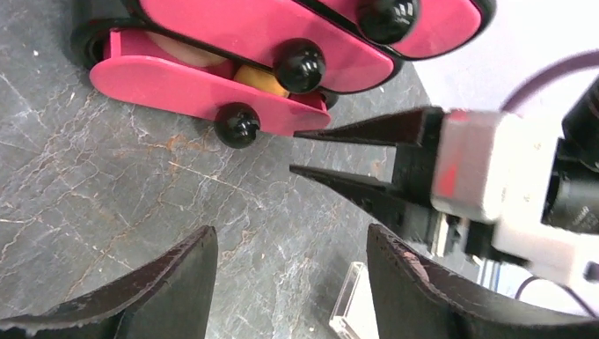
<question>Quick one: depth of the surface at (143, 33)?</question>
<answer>Approx. 0.206 metres</answer>
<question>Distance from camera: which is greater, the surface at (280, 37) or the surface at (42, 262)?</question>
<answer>The surface at (280, 37)</answer>
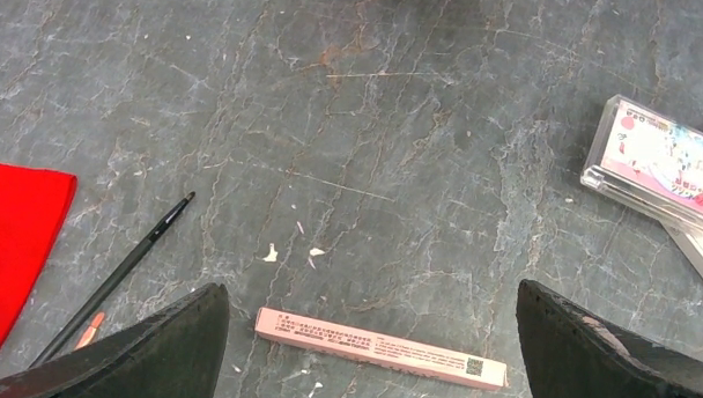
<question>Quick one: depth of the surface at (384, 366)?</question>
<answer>Approx. 0.254 metres</answer>
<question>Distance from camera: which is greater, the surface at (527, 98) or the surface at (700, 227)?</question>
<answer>The surface at (527, 98)</answer>
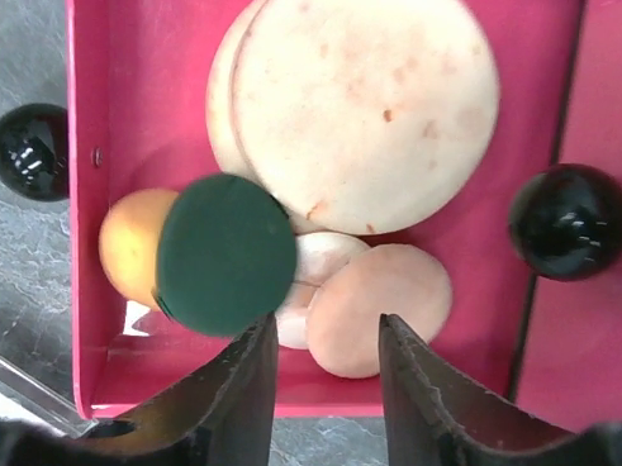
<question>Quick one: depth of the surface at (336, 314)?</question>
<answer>Approx. 0.192 metres</answer>
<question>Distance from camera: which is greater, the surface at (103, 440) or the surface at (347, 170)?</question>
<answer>The surface at (347, 170)</answer>
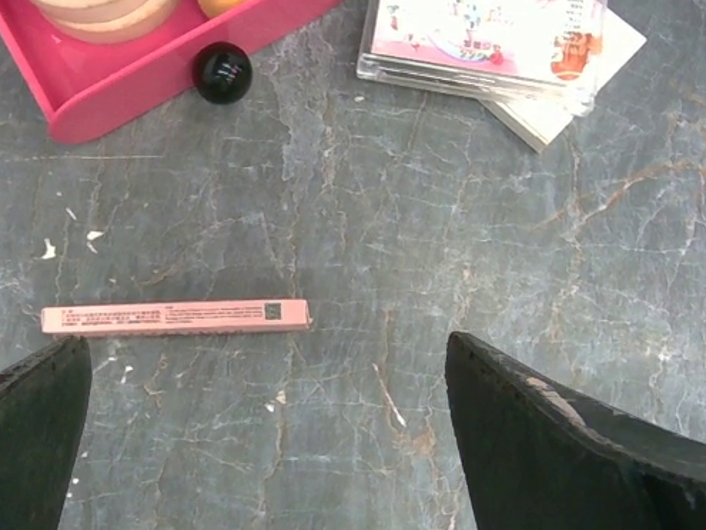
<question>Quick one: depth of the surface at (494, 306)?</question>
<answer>Approx. 0.324 metres</answer>
